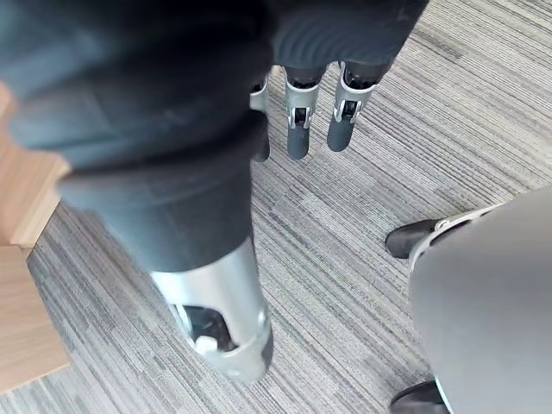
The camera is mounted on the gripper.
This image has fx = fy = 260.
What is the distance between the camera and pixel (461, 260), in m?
0.139 m

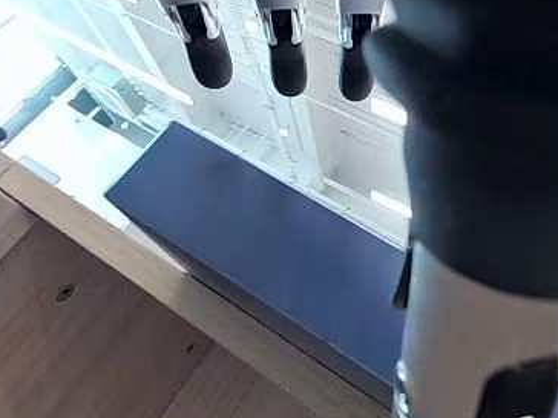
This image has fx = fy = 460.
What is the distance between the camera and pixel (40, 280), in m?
0.296 m

